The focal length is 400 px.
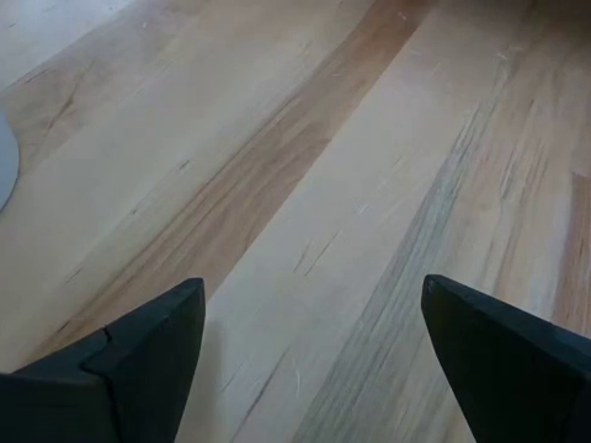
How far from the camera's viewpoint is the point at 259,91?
0.171m

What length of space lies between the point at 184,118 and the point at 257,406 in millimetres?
112

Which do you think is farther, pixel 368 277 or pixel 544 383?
pixel 368 277

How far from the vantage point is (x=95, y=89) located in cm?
16.4

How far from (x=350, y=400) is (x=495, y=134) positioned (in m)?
0.123

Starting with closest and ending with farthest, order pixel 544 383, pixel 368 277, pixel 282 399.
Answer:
pixel 544 383 < pixel 282 399 < pixel 368 277

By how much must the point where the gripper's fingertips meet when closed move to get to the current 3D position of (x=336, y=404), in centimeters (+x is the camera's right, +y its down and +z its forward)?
(0.7, 3.2, 0.3)

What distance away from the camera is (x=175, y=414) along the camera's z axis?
0.084 meters

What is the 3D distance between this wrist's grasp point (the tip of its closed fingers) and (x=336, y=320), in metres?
0.020

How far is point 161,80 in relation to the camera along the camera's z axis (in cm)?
17.0

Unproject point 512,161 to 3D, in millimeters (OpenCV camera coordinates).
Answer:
(86, -24, 162)

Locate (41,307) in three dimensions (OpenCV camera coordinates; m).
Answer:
(-0.079, 0.026, 0.118)

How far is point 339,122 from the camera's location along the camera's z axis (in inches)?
6.50

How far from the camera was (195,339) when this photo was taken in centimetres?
9.4

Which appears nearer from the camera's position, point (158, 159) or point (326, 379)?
point (326, 379)

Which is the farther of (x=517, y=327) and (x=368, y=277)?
(x=368, y=277)

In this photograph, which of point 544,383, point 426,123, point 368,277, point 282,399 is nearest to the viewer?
point 544,383

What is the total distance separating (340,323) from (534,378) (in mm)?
63

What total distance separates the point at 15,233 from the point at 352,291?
115 millimetres

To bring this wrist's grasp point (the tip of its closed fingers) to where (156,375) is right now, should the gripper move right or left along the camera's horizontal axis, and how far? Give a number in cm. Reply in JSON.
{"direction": "left", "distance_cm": 3.1}

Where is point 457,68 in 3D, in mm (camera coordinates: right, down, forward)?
(74, -71, 187)

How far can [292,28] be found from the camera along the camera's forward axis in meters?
0.193

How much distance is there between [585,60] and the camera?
0.196 meters

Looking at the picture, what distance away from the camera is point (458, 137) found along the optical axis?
0.544ft

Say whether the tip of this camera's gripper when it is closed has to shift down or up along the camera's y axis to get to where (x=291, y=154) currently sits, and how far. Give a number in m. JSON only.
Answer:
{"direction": "up", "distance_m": 0.046}

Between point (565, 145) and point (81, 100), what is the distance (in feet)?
0.658

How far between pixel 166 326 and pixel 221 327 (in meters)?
0.044
